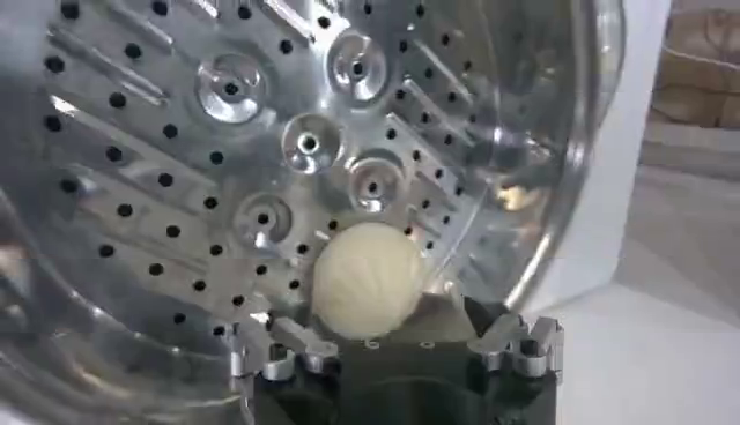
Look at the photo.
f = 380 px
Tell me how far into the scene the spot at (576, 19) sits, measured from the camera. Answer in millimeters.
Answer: 198 mm
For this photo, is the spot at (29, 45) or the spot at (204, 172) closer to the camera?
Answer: the spot at (29, 45)
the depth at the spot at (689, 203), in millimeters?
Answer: 1041 mm
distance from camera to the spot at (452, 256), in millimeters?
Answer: 295 mm
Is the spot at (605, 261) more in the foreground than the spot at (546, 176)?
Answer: nope
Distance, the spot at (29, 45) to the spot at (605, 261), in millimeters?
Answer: 761 mm
